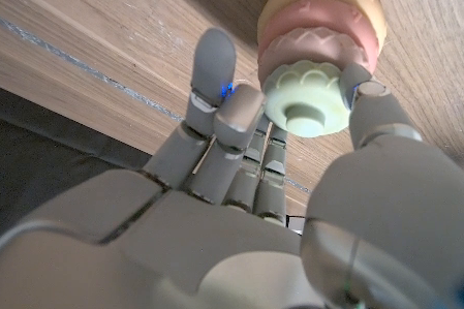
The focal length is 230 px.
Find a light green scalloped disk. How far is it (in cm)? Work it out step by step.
Location: (307, 111)
Endpoints: (296, 63), (313, 137)
Size in pixels = √((313 - 296)² + (137 - 63)²) = 76 px
Physical size ≈ 4.2 cm
Depth = focal length · physical size / size in pixels = 230 · 4.2 / 76 = 12.7 cm
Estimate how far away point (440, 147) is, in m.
0.27
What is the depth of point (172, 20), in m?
0.20
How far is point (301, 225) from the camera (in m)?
0.81
